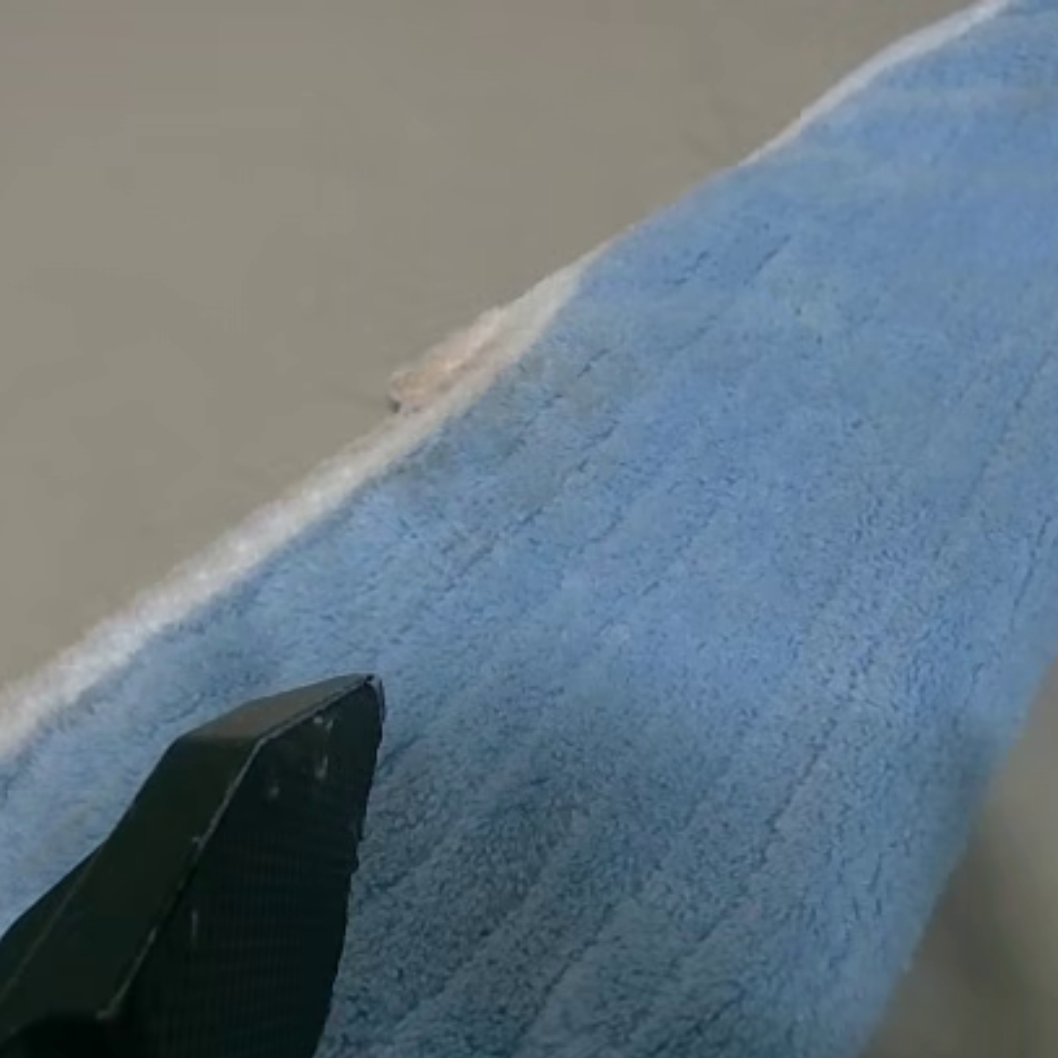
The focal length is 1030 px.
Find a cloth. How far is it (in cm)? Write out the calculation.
Position in the image: (794, 521)
Edges: (406, 413), (870, 1030)
Apparent size = √((870 - 406)² + (1030 - 413)²) = 772 px
True size ≈ 9.8 cm
Depth = focal length × true size / apparent size = 1030 × 9.8 / 772 = 13.1 cm
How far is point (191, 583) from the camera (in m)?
0.125
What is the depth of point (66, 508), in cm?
15.4
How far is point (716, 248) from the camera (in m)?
0.168
